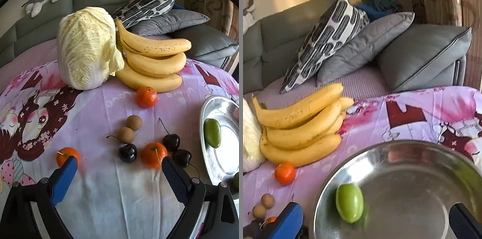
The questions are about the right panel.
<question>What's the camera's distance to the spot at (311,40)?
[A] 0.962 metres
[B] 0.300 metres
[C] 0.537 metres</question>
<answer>[C] 0.537 metres</answer>
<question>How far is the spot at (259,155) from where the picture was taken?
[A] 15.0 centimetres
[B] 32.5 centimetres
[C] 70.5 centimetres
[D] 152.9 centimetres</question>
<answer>[B] 32.5 centimetres</answer>
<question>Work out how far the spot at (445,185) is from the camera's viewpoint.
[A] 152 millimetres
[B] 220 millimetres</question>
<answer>[B] 220 millimetres</answer>
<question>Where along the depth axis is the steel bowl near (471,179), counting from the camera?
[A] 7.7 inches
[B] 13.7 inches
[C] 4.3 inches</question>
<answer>[A] 7.7 inches</answer>
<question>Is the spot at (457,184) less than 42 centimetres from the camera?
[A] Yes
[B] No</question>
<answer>[A] Yes</answer>
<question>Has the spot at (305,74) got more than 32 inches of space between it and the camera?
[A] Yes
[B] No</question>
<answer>[B] No</answer>
